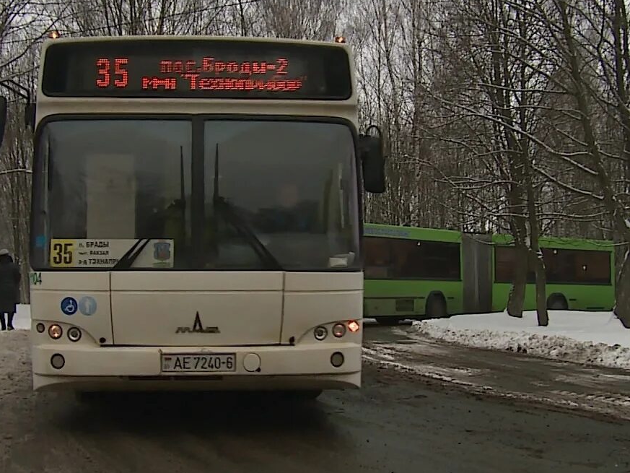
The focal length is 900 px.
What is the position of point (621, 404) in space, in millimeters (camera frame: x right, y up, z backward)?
(3337, -1823, -9959)

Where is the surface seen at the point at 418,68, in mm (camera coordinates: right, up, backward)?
(3642, 5953, -31786)

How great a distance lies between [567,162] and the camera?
62.1 feet

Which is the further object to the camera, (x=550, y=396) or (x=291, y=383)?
(x=550, y=396)

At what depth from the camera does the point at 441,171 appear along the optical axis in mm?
21881

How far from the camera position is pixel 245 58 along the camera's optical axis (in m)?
7.70

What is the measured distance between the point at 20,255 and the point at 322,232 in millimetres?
39362

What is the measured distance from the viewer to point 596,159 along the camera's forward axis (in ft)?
61.1

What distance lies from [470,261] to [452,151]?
25.0 feet

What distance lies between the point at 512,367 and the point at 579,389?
302cm

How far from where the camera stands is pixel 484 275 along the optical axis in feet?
97.3

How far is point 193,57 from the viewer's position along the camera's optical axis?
7.63 m

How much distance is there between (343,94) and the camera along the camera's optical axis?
772 centimetres

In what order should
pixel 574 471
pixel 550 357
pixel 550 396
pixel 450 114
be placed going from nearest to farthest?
pixel 574 471
pixel 550 396
pixel 550 357
pixel 450 114

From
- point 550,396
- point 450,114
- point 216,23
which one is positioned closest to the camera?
point 550,396

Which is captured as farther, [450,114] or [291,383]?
[450,114]

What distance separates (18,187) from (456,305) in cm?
2359

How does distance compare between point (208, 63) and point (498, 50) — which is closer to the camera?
point (208, 63)

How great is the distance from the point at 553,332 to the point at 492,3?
7.31m

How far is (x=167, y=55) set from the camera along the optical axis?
760 cm

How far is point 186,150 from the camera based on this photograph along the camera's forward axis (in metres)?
7.41

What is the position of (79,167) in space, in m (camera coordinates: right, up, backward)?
(-1.94, 0.57, -7.29)

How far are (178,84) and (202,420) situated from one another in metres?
3.16
